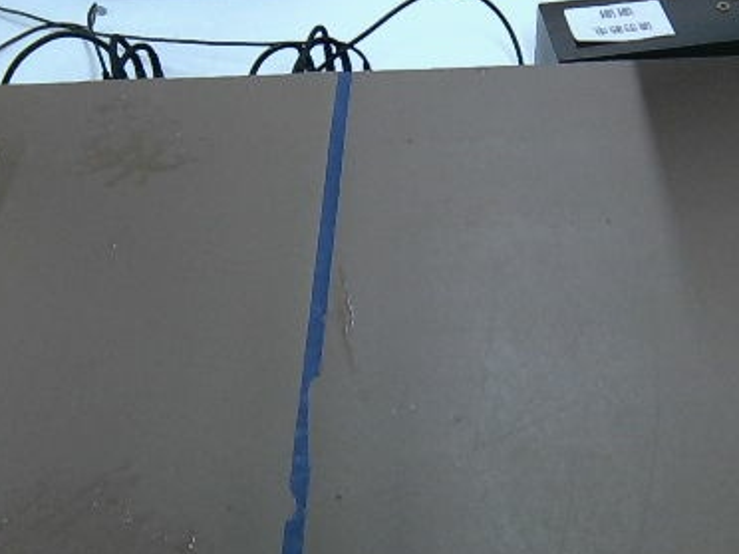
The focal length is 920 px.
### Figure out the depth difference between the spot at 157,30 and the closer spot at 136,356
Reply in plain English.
The spot at 157,30 is farther from the camera than the spot at 136,356 by 38.8 centimeters.

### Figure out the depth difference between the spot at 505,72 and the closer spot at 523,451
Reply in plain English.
The spot at 505,72 is farther from the camera than the spot at 523,451 by 20.1 centimeters.

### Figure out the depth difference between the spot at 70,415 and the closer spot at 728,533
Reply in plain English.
The spot at 70,415 is farther from the camera than the spot at 728,533 by 8.2 centimeters.

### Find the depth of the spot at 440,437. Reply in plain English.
By my estimate, the spot at 440,437 is 47.0 centimeters from the camera.

